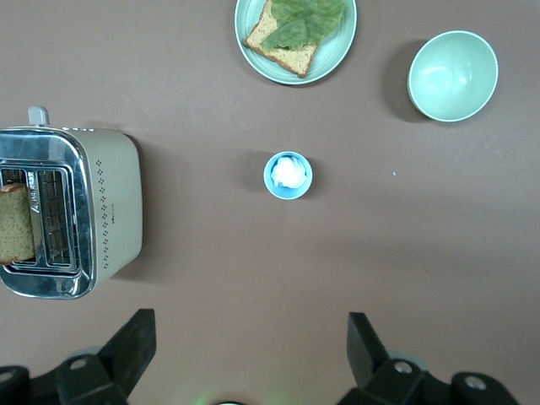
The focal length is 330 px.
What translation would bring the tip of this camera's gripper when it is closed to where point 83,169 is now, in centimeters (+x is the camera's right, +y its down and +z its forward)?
(-24.8, -11.3, 27.8)

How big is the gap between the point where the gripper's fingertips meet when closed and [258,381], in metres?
0.615

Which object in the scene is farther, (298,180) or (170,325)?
(170,325)

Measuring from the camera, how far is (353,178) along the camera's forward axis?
0.599m

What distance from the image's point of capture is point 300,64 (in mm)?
544

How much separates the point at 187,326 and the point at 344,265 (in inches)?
13.65

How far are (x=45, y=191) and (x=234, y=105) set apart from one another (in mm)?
324

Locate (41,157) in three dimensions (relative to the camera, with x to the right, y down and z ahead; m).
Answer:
(-0.311, -0.066, 0.437)

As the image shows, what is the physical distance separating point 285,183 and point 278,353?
0.363m

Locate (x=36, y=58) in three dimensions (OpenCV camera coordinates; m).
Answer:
(-0.426, -0.266, 0.586)

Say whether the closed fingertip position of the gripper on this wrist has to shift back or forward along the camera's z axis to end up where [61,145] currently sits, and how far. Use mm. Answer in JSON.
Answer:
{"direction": "forward", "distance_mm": 269}

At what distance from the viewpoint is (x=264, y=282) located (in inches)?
25.53

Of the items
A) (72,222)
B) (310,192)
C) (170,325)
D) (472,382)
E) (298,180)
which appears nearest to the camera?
(472,382)

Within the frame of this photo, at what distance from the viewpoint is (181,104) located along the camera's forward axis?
58.9cm

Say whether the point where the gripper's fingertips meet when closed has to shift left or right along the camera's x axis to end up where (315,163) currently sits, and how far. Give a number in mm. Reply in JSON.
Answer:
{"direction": "right", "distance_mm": 88}

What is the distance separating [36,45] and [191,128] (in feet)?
1.020

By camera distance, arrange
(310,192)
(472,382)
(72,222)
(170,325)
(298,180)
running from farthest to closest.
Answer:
(170,325) → (310,192) → (298,180) → (72,222) → (472,382)

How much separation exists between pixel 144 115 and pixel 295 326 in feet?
1.652

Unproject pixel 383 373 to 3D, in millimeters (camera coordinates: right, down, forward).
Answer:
(35, 53, 103)

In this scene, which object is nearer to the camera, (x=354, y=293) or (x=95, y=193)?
(x=95, y=193)

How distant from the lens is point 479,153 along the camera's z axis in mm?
578

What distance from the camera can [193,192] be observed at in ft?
2.035

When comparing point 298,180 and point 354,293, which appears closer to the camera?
point 298,180

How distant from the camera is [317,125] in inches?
23.01

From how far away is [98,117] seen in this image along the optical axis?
601mm

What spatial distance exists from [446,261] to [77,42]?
0.789 metres

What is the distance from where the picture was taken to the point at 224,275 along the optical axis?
650mm
